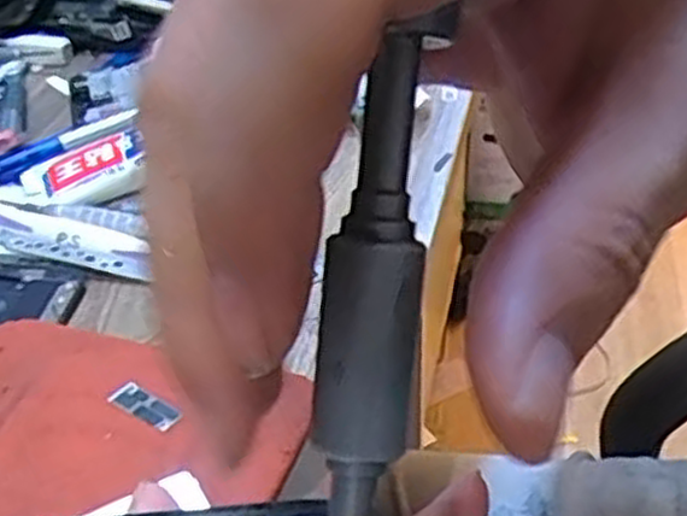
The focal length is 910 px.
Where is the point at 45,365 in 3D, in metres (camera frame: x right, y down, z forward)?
(-0.090, 0.032, 0.267)

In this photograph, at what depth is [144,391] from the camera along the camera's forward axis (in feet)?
0.837

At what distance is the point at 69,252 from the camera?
378 mm

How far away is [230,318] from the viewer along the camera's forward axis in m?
0.124

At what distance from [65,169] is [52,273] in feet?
0.236

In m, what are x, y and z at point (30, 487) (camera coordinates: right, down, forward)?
(-0.082, 0.060, 0.229)

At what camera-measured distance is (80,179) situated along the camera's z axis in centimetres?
41.9

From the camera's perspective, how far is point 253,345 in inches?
4.84

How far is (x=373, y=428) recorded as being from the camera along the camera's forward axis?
0.467 feet

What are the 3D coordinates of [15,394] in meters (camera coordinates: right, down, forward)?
(-0.095, 0.039, 0.257)

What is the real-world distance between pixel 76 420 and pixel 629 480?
32.0 centimetres

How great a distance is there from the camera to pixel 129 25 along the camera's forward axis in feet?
1.826

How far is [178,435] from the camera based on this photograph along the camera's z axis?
240 millimetres

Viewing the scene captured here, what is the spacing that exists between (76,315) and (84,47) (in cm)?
27.5

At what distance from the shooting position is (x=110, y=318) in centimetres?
35.1
